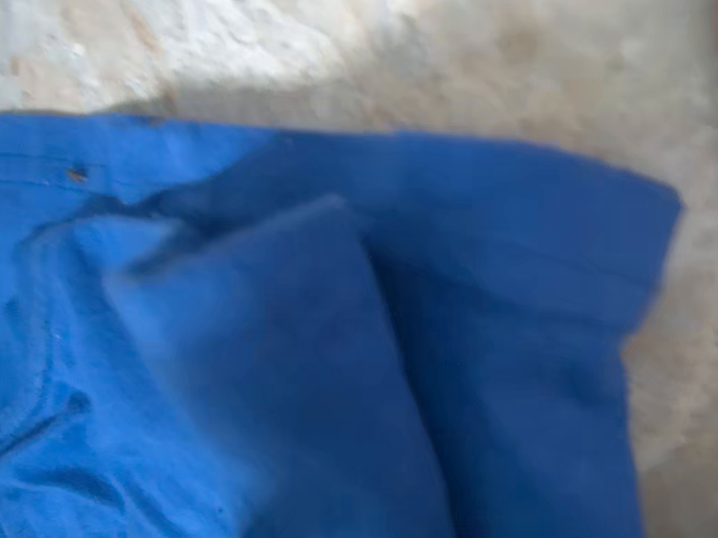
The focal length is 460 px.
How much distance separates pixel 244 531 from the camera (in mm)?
83

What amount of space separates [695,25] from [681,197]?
0.023 metres

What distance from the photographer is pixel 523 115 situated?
7.8cm

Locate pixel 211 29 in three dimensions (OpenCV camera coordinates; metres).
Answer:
(-0.030, -0.047, 0.109)

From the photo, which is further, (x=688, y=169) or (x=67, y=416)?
(x=67, y=416)

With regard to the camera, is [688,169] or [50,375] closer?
[688,169]

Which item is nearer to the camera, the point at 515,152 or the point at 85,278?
the point at 515,152

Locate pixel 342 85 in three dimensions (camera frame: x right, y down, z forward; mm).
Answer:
(-2, -33, 95)

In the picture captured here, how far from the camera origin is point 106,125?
0.420ft

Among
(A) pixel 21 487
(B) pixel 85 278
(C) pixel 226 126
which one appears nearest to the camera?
(C) pixel 226 126

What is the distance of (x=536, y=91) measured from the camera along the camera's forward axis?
7.6 centimetres

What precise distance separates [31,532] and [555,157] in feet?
0.707

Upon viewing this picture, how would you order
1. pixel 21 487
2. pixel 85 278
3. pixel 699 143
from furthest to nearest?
pixel 21 487 → pixel 85 278 → pixel 699 143

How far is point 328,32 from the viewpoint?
9.5cm

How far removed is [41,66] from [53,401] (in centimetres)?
8.9

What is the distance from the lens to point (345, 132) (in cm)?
9.6

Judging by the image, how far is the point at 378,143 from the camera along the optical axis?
0.294 feet

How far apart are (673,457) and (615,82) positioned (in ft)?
0.203

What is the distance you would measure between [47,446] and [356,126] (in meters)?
0.141

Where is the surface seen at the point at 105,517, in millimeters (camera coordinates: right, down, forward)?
(-79, 74, 153)

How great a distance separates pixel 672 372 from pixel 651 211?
2.7 centimetres

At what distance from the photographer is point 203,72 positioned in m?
0.112

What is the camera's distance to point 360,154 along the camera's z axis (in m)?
0.091
